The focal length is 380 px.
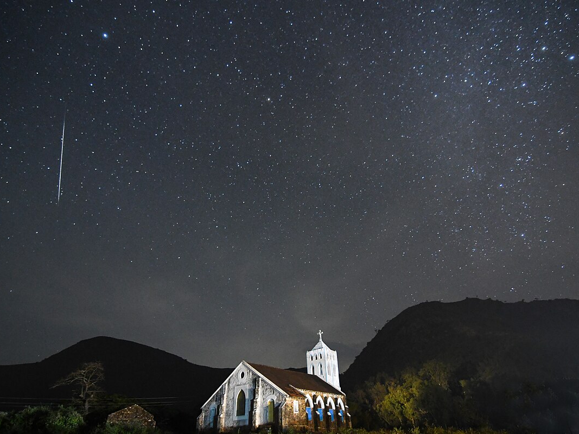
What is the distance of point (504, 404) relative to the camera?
156 ft

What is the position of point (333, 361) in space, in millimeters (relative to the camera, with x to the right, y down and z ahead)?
(5701, 18595, 49580)

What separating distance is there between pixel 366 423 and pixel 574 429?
2327 centimetres

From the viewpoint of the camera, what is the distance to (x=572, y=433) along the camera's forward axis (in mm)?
43393

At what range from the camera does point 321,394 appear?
3804 centimetres

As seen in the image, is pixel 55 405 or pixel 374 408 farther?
pixel 374 408

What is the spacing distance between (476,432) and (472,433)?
1.08m

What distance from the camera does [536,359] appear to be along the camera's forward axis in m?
64.7

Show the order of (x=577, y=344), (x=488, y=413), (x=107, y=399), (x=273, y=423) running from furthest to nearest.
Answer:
1. (x=577, y=344)
2. (x=488, y=413)
3. (x=107, y=399)
4. (x=273, y=423)

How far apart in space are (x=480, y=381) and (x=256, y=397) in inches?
1365

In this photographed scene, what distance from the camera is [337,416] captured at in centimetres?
3957

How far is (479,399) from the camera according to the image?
165 ft

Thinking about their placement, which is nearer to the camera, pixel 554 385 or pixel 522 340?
pixel 554 385

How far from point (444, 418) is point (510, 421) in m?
7.59

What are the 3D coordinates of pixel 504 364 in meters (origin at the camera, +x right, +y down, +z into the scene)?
(33.16, 22.80, 59.86)

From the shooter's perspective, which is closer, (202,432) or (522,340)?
(202,432)

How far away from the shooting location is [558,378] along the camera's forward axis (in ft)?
185

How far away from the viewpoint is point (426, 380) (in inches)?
2089

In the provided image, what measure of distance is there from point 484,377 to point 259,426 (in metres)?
36.2

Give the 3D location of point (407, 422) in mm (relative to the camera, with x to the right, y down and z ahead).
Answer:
(13927, 24308, 45744)

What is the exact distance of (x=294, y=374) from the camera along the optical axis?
140 ft

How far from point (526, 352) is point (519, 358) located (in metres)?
5.40

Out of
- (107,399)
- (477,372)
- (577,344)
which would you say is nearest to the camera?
(107,399)
